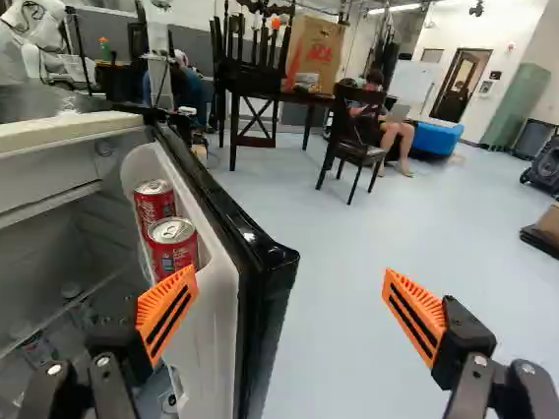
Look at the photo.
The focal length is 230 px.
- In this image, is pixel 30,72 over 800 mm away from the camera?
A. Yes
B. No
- A. Yes
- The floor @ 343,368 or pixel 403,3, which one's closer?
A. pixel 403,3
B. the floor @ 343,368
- B. the floor @ 343,368
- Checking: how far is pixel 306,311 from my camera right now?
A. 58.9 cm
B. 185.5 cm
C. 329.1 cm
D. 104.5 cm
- D. 104.5 cm
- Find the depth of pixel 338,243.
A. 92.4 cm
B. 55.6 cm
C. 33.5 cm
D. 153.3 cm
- D. 153.3 cm
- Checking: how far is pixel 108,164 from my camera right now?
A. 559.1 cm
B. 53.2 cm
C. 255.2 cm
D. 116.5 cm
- B. 53.2 cm
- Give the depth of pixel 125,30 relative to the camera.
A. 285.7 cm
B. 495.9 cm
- A. 285.7 cm
